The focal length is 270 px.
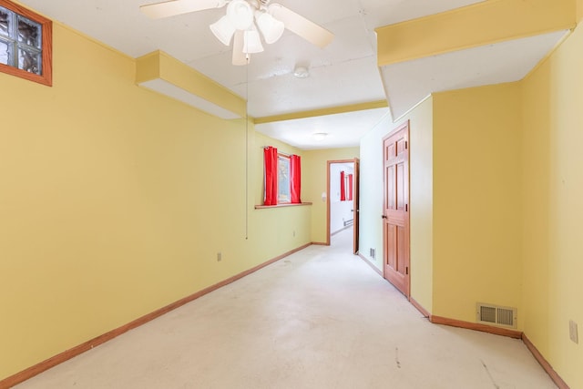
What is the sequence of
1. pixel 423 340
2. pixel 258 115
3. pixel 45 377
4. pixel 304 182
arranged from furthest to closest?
pixel 304 182
pixel 258 115
pixel 423 340
pixel 45 377

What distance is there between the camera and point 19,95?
5.75ft

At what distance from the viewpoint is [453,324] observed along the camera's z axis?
2443 mm

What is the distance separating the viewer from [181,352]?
6.80 ft

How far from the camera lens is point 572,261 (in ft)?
5.28

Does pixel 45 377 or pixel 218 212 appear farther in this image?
pixel 218 212

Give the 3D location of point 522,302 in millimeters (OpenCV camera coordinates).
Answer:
(1917, 900, 2229)

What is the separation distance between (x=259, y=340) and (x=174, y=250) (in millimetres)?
1342

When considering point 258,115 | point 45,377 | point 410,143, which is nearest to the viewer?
point 45,377

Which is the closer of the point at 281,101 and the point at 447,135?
the point at 447,135

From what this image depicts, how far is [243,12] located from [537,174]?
7.60ft

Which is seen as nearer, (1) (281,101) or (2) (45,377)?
(2) (45,377)

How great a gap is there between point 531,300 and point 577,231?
2.69 ft

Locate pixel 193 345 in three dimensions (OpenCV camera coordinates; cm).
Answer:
(-79, 122, 216)

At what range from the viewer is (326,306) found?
9.62 feet

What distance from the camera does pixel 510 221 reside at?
2.28m

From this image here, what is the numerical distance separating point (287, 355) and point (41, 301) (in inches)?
69.3

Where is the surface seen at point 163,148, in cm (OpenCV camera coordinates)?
(-131, -47, 276)

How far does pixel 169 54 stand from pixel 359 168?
3964 millimetres

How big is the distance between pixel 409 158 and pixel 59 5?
3.24 meters

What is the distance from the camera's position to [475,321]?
7.79 feet

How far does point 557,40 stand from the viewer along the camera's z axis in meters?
1.67

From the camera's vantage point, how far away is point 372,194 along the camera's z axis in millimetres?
4559
